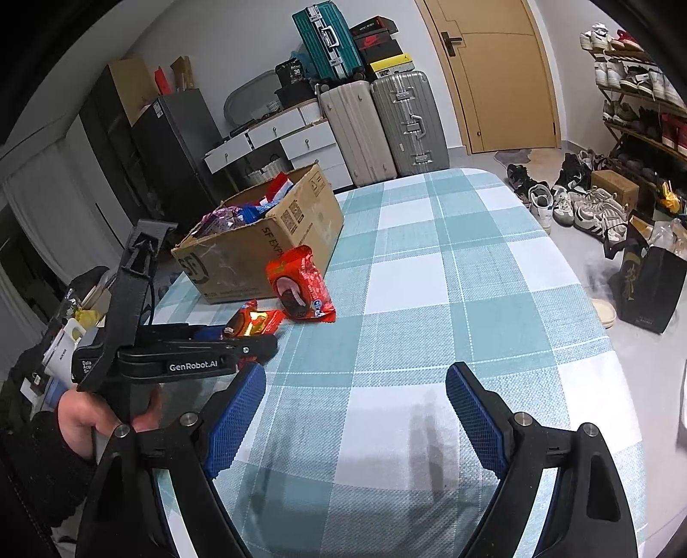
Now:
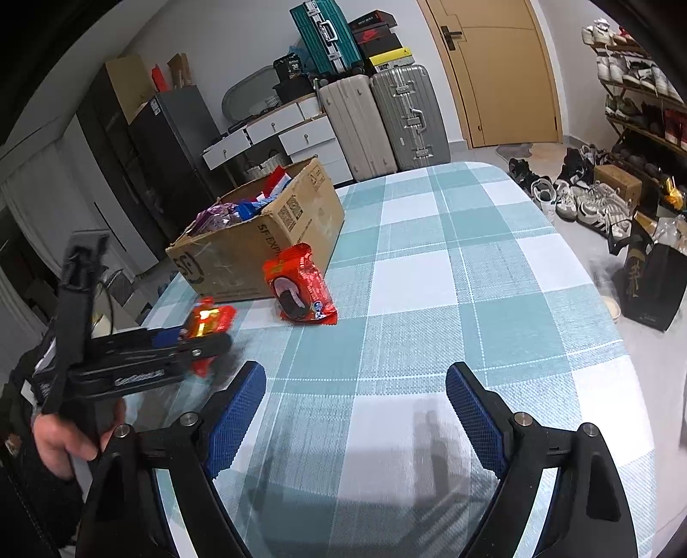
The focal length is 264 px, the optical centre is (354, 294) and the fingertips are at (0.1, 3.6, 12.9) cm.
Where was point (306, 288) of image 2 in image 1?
[307, 287]
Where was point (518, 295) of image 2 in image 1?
[507, 295]
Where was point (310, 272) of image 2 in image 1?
[311, 272]
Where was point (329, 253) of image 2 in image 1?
[329, 256]
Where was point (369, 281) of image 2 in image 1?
[366, 282]
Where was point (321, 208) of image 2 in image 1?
[321, 213]
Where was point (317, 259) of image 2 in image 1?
[317, 261]
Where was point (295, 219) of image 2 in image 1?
[296, 223]
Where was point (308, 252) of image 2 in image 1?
[309, 253]
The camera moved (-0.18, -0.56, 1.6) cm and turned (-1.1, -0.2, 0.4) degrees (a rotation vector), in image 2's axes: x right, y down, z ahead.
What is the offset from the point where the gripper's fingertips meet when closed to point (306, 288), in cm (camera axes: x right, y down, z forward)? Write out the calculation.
Match in image 1: (307, 287)
Lens distortion: small
With the camera's turn undone = (307, 287) rotated by (1.1, 0.2, -0.4) degrees = (308, 282)
Disparity in y = 282 - 288 = -6 px, too small to triangulate
Depth by eye ≈ 24.6 cm
Right of the camera = (x - centre x) * depth / focal length = (306 - 354) * 24.6 / 264 = -4.5 cm
Down from the camera = (y - centre y) * depth / focal length = (288 - 294) * 24.6 / 264 = -0.6 cm
Offset = (right, down, depth) - fingertips = (-4.5, -0.6, 24.6) - (0.1, 3.6, 12.9) = (-4.6, -4.2, 11.7) cm
Would closing now pinch that exact spot? no
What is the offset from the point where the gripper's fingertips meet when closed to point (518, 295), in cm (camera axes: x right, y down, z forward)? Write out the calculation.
Match in image 1: (507, 295)
Lens distortion: too large to triangulate
Depth by eye ≈ 20.7 cm
Right of the camera ≈ 15.0 cm
Down from the camera ≈ 0.1 cm
Offset = (right, down, depth) - fingertips = (15.0, 0.1, 20.7) - (0.1, 3.6, 12.9) = (14.9, -3.5, 7.8) cm
Would closing now pinch that exact spot? no
